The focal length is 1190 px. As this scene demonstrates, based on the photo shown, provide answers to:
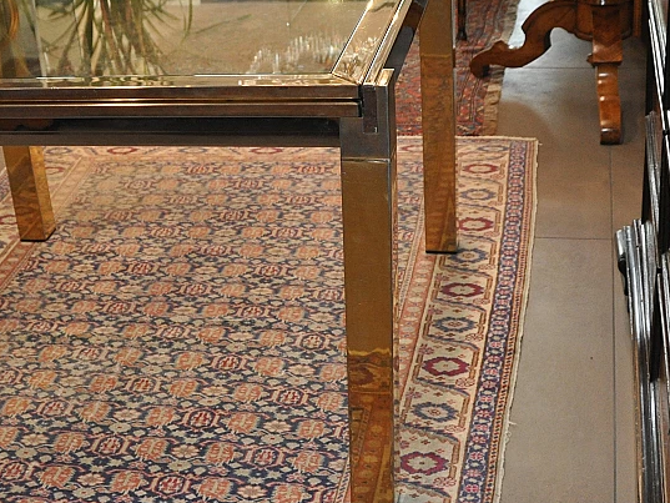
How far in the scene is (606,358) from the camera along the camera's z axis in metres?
2.73

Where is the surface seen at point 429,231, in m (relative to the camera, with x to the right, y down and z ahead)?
(0.25, -0.05, 3.20)

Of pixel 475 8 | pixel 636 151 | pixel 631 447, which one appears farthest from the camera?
pixel 475 8

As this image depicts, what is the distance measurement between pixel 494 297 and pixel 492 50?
62.0 inches

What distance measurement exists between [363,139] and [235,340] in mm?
1032

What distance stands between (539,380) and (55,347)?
1144mm

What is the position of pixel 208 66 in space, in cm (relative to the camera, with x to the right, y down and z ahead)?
(-23, -33, 211)

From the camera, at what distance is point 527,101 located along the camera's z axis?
4.23m

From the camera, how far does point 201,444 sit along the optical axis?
2.50 m

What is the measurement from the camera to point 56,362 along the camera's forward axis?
2.82 m

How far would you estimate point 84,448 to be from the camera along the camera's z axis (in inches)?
98.7

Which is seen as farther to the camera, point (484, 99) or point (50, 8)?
point (484, 99)

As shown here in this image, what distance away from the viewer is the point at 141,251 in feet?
10.9

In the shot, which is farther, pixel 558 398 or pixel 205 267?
pixel 205 267

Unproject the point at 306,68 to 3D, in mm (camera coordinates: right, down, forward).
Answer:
(-49, -313, 2018)

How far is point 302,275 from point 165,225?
544 millimetres

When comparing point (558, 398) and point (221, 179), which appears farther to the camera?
point (221, 179)

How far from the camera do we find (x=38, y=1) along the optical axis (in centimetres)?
263

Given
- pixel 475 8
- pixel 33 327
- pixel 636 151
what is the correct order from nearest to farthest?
pixel 33 327 < pixel 636 151 < pixel 475 8

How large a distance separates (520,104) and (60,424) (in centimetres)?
223

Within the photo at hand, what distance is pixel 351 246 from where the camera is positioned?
6.70 ft

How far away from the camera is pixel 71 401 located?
2.67 meters

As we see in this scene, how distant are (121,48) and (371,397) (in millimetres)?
811
